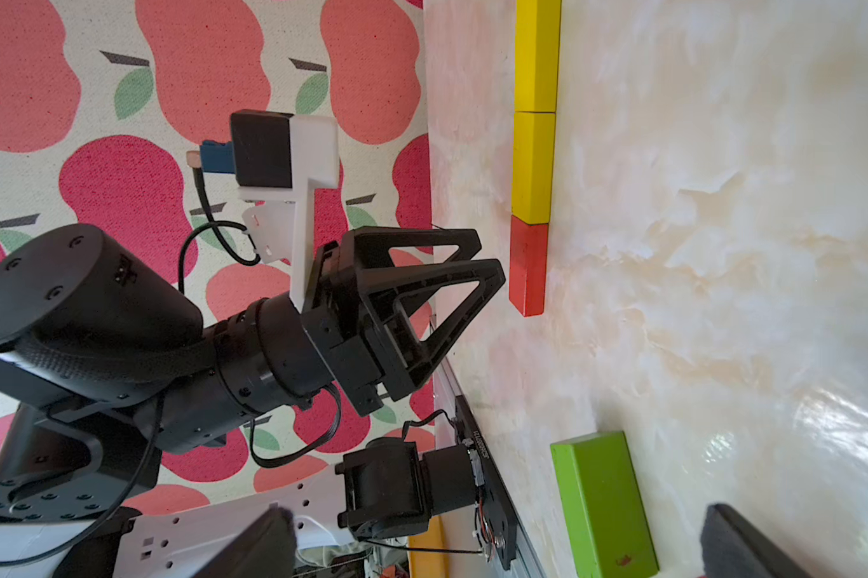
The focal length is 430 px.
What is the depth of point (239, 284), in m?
0.65
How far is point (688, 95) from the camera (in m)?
0.15
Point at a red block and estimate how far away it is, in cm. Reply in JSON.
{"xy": [530, 237], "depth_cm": 26.6}
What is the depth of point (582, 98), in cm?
21.5
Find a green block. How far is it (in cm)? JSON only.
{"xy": [598, 486], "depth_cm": 20.1}
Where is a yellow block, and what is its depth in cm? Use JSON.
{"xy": [538, 2], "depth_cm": 22.2}
